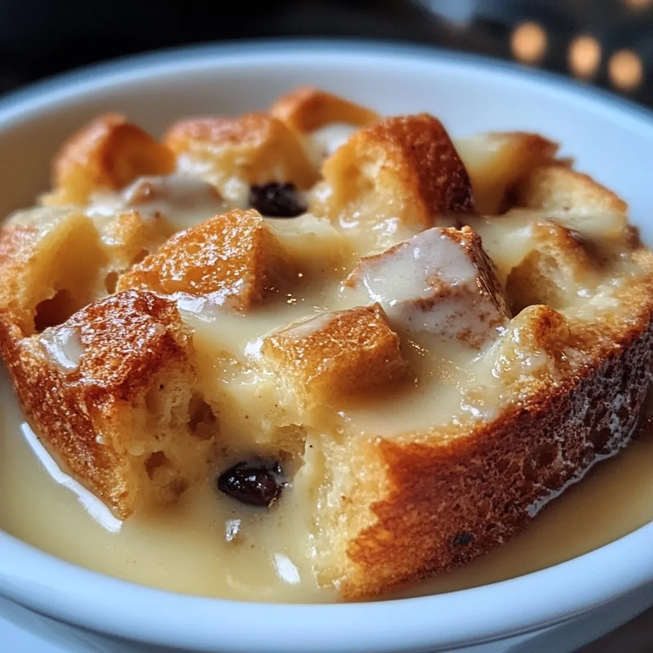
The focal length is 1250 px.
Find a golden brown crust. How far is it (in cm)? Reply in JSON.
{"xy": [216, 263], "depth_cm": 23.5}
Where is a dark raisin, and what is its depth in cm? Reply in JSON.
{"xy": [252, 482], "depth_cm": 22.5}
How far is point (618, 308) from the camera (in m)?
0.235
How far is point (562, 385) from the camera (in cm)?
21.8
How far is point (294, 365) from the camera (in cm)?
21.4
